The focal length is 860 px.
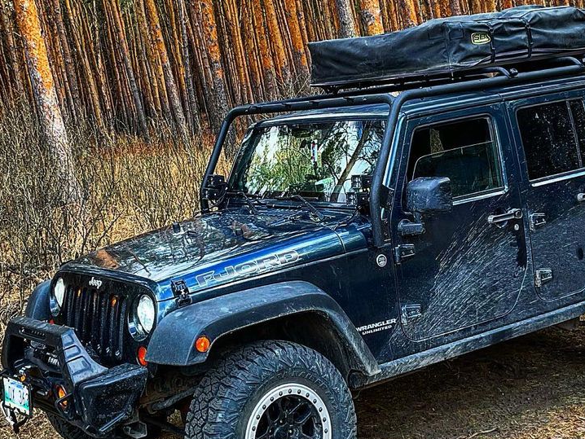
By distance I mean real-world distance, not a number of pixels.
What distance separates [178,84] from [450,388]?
99.6 feet

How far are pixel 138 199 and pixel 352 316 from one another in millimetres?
6472

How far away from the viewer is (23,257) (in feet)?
29.0

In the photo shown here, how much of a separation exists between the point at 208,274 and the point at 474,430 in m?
2.09

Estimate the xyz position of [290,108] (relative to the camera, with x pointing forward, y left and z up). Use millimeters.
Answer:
(5749, 13, 743)

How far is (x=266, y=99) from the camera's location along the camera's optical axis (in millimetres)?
23027

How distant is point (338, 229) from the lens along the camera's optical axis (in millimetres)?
4757

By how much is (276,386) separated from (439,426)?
5.31 feet

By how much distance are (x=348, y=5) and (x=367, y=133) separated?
8.38 metres

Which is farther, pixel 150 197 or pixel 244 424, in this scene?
pixel 150 197

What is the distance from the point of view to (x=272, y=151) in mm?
5768

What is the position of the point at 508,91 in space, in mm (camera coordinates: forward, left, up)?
(5348, -1364, 810)

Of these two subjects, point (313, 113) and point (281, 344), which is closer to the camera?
point (281, 344)

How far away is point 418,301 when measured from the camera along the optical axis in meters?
4.90

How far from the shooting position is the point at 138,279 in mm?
4415

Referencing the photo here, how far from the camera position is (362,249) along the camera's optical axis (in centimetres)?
472

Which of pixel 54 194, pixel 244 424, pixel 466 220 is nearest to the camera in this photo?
pixel 244 424

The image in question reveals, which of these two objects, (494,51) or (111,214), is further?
(111,214)

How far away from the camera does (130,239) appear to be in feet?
18.1

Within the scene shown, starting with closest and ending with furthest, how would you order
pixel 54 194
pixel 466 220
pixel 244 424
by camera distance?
pixel 244 424, pixel 466 220, pixel 54 194

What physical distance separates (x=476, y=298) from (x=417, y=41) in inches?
65.0

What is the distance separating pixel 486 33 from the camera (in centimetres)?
528

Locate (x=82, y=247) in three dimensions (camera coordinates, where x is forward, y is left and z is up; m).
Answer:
(8.87, 2.12, -0.28)
